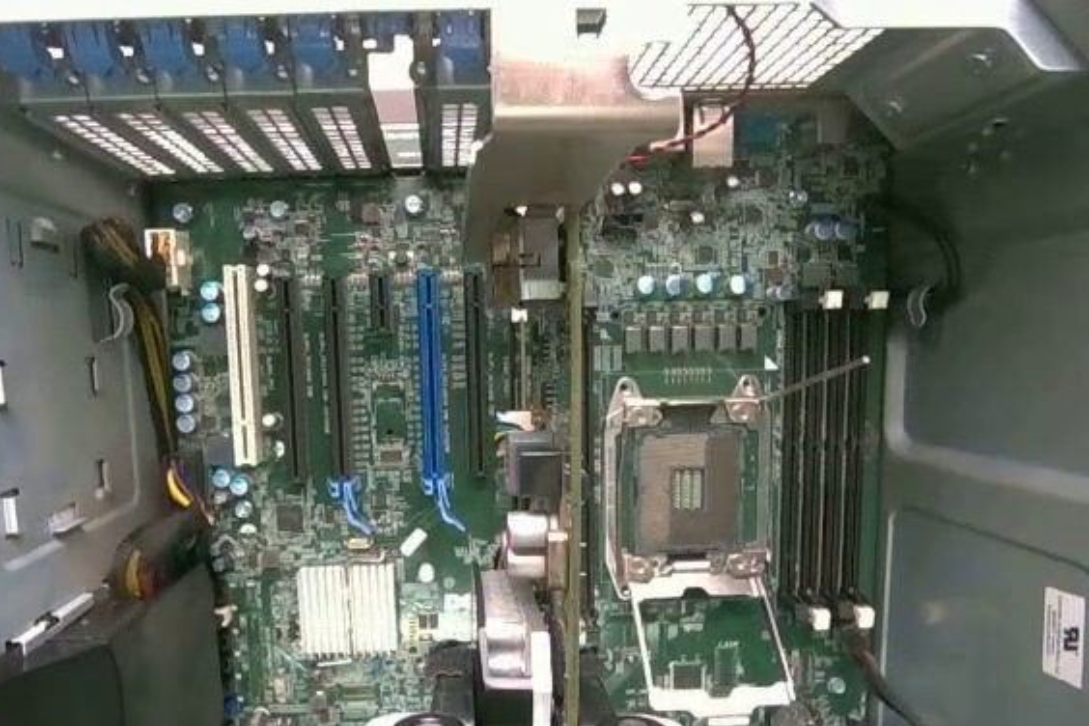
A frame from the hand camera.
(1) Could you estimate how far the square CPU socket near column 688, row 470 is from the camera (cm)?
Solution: 34.9 cm.
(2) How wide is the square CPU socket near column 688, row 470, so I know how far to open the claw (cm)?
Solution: 4.9 cm.
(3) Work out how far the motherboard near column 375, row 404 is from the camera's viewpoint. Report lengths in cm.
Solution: 34.2 cm.
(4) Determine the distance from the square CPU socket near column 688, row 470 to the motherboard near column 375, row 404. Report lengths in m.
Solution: 0.146 m.
